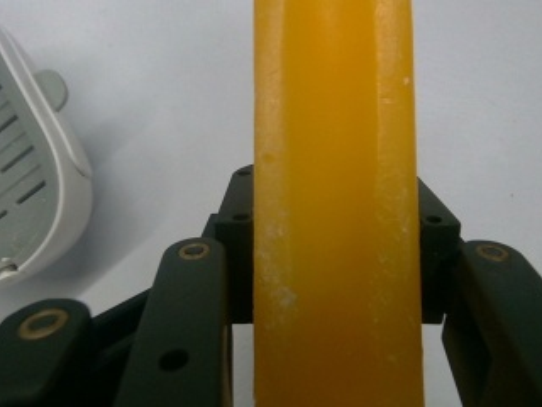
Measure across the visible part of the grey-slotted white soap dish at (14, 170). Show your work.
Actual size ≈ 10.0 cm
Opposite edges: (15, 44), (15, 280)
Apparent size = 280 - 44 = 236 px
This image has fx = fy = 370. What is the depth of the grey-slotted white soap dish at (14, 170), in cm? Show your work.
Distance = focal length * actual size / apparent size = 370 * 10.0 / 236 = 15.7 cm
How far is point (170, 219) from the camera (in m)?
0.197
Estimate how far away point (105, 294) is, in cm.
19.0
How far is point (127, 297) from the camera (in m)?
0.190
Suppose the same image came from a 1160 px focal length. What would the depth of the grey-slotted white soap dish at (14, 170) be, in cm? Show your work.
Distance = focal length * actual size / apparent size = 1160 * 10.0 / 236 = 49.2 cm
